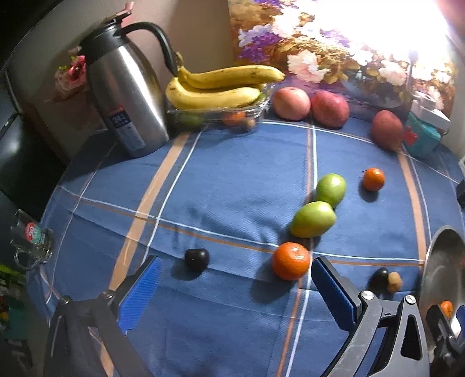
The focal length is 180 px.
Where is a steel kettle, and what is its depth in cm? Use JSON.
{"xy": [125, 96], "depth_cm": 20.1}
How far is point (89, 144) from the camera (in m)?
0.383
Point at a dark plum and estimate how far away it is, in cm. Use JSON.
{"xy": [197, 259], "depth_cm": 17.6}
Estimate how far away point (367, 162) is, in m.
0.233
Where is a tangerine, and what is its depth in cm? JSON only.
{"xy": [291, 260], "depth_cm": 15.4}
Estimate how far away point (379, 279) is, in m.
0.137
